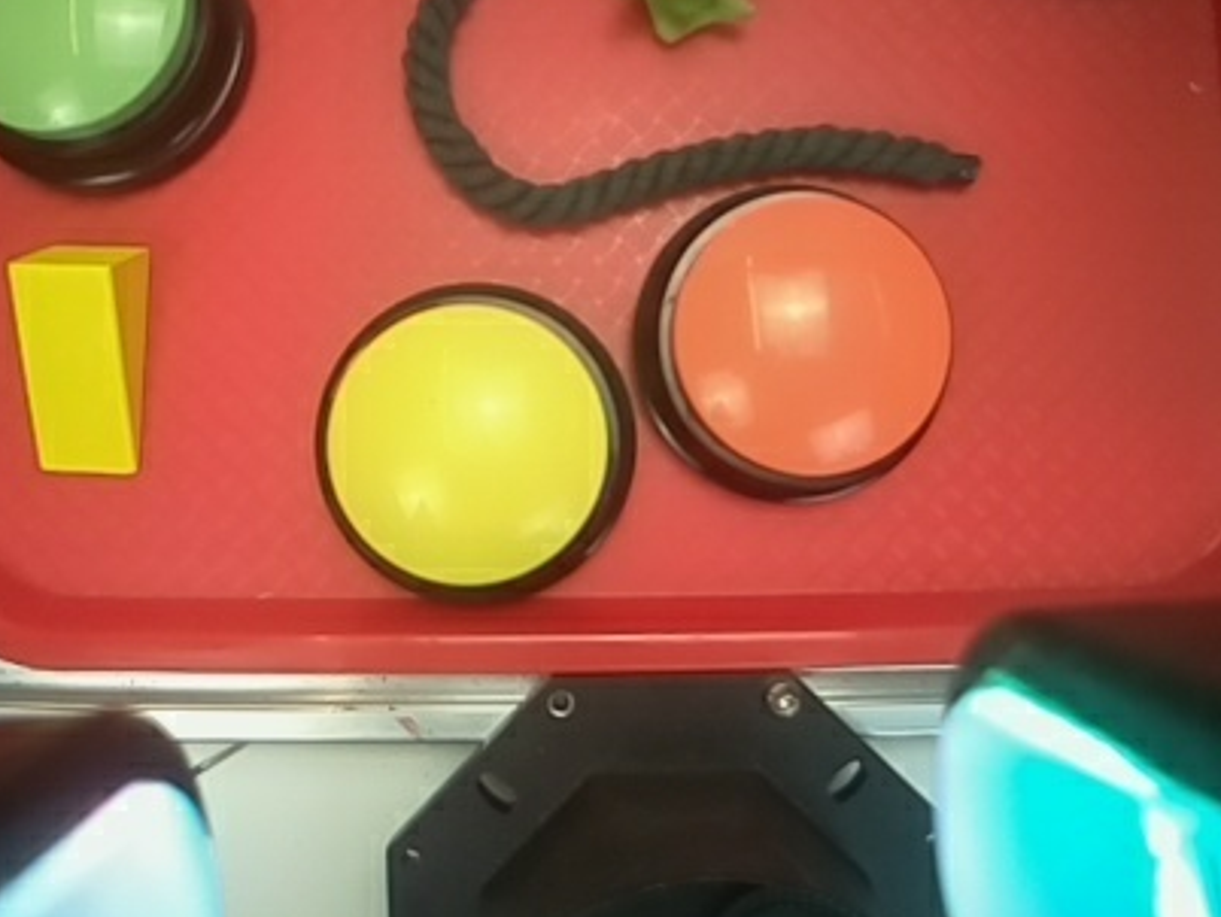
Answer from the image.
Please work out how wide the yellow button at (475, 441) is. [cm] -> 7.9 centimetres
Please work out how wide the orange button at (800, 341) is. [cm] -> 7.9 centimetres
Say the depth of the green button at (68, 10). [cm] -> 25.0 centimetres
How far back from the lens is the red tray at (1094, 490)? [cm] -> 28.4 centimetres
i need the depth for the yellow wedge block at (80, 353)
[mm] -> 265 millimetres
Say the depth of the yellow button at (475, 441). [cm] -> 24.6 centimetres
